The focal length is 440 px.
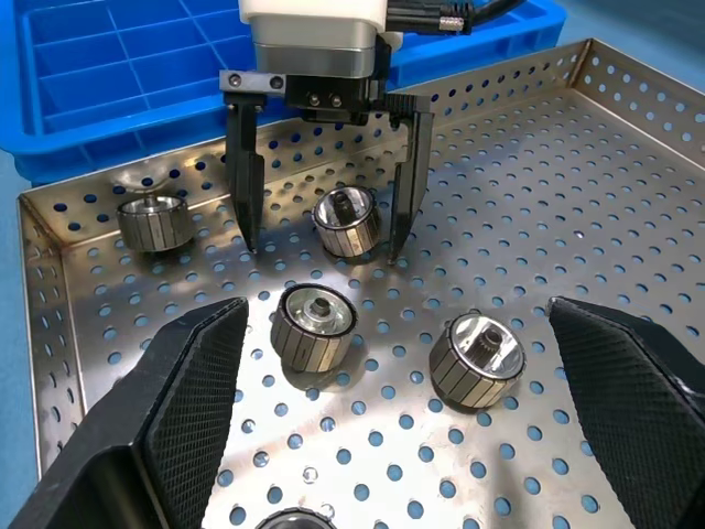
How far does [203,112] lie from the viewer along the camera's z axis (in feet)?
0.739

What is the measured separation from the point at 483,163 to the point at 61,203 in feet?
0.830

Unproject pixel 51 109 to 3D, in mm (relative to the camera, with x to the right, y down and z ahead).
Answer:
(-190, -101, 277)

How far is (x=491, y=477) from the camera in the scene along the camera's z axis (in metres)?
0.167

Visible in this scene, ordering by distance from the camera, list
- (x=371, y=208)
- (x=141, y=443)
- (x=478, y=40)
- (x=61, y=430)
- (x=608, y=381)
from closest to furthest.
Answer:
(x=141, y=443) → (x=608, y=381) → (x=61, y=430) → (x=371, y=208) → (x=478, y=40)

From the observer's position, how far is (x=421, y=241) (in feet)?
0.808

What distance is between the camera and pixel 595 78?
342 mm

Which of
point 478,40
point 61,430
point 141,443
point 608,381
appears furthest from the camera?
point 478,40

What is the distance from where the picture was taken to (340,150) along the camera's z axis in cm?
28.6

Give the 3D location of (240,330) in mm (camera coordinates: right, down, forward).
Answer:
(-23, 14, 96)

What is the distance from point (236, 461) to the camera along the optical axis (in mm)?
169

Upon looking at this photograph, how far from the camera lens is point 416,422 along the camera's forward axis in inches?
7.12

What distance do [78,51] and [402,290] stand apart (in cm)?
30.8

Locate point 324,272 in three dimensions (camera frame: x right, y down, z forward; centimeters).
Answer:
(-1.1, 0.4, 23.0)

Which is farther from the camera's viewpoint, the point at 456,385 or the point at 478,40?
the point at 478,40

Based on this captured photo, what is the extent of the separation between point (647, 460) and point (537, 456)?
118 mm

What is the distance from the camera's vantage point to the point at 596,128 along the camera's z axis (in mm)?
325

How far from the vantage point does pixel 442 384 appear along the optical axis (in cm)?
18.3

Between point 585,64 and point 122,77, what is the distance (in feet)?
1.183

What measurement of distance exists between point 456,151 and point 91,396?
25.8 cm

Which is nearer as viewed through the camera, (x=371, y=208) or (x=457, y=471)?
(x=457, y=471)

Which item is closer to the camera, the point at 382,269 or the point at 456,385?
the point at 456,385

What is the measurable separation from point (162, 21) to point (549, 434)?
414 mm
